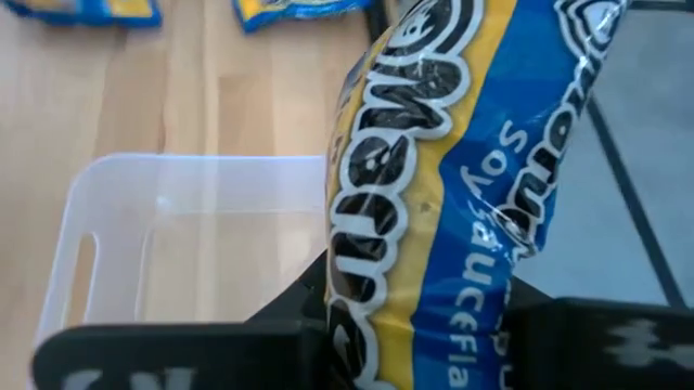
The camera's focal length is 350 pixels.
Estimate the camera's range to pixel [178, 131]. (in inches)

12 inches or so.

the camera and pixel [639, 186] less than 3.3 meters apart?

yep

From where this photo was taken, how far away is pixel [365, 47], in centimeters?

Roughly 36 centimeters from the viewpoint.

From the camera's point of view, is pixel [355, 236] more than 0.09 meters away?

nope

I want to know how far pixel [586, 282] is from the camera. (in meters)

About 1.22 meters.

